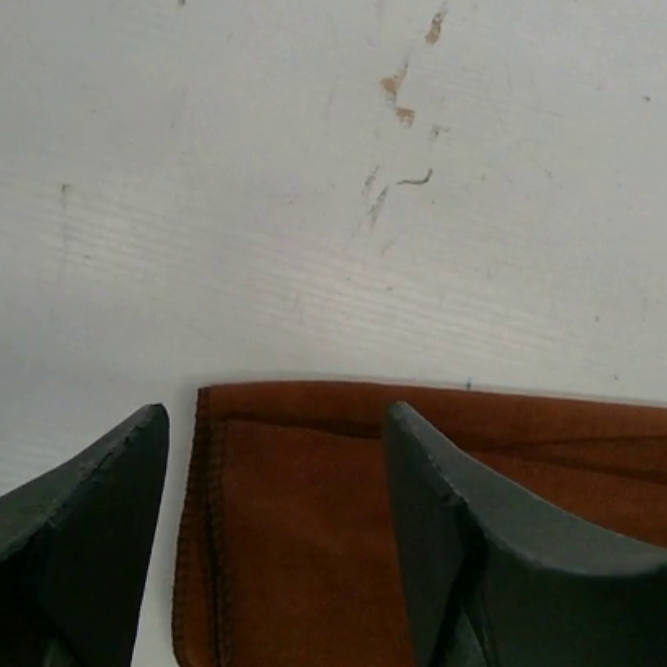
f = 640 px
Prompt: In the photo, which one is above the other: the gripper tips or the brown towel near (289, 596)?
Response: In the photo, the gripper tips are above the brown towel near (289, 596).

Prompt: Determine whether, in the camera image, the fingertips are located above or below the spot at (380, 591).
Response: In the camera image, the fingertips are above the spot at (380, 591).

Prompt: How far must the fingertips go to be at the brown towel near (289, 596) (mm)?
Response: Close to 143 millimeters.

